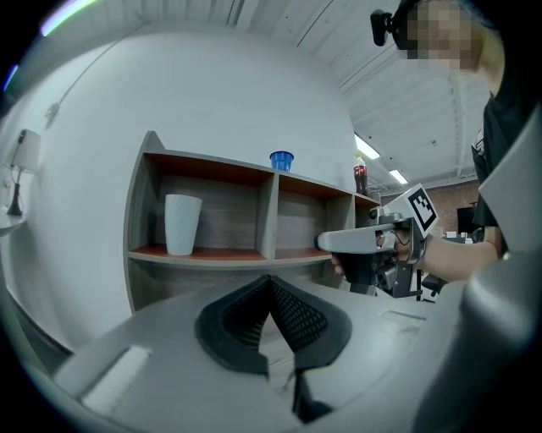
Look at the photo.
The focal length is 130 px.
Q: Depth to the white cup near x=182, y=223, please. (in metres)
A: Roughly 0.226 metres
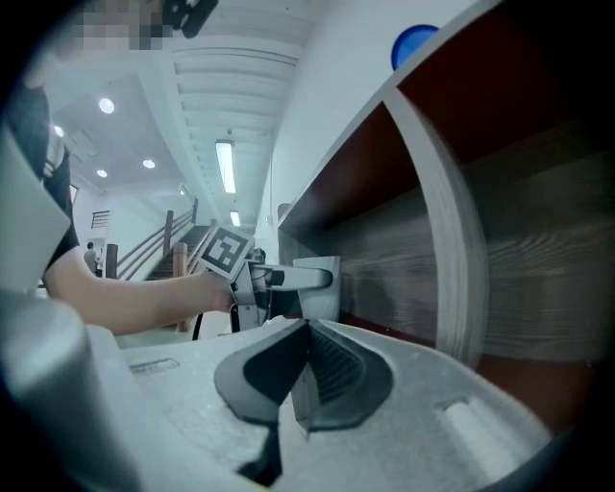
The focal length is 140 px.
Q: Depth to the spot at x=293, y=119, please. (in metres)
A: Roughly 0.742 metres
